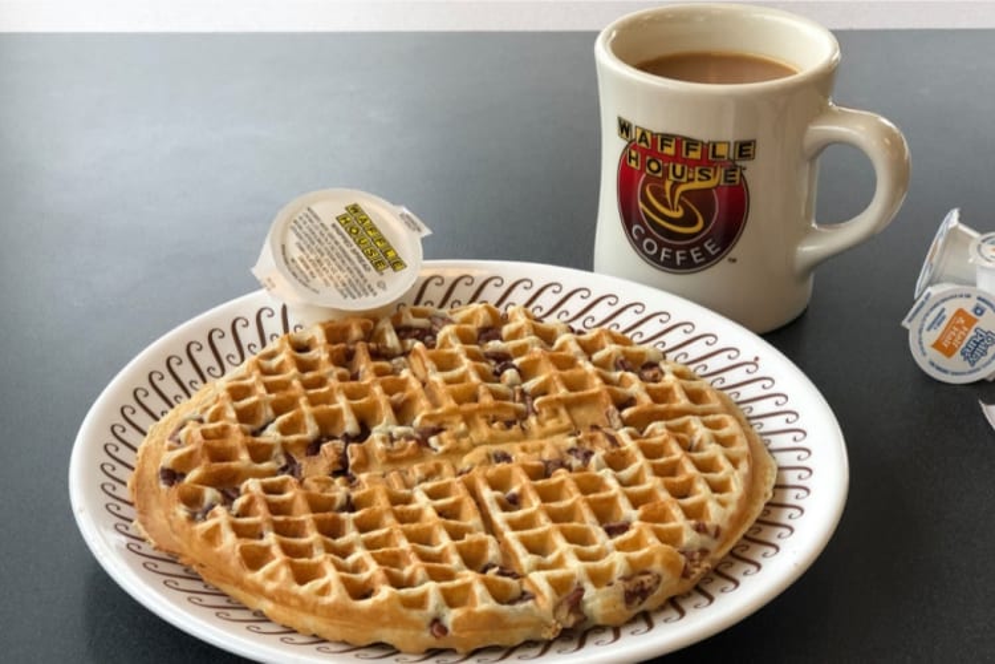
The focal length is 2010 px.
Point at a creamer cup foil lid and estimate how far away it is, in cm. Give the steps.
Location: (341, 251)
Edges: (256, 263), (430, 233)
Span in pixels = sqrt((430 - 256)^2 + (263 - 233)^2) = 177 px
Real span ≈ 5.7 cm
Distance = focal length * real span / span in pixels = 2010 * 5.7 / 177 = 64.7 cm
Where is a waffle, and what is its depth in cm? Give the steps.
Location: (454, 480)
Edges: (130, 485), (772, 474)
Span in pixels = sqrt((772 - 130)^2 + (485 - 474)^2) = 642 px
Real span ≈ 18.4 cm
Distance = focal length * real span / span in pixels = 2010 * 18.4 / 642 = 57.6 cm
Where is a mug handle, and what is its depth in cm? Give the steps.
Location: (885, 174)
Edges: (805, 275), (873, 113)
Span in pixels = sqrt((873 - 805)^2 + (275 - 113)^2) = 176 px
Real span ≈ 5.6 cm
Distance = focal length * real span / span in pixels = 2010 * 5.6 / 176 = 64.0 cm
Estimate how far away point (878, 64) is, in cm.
87.3
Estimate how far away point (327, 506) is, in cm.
56.8
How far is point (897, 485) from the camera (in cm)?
60.8
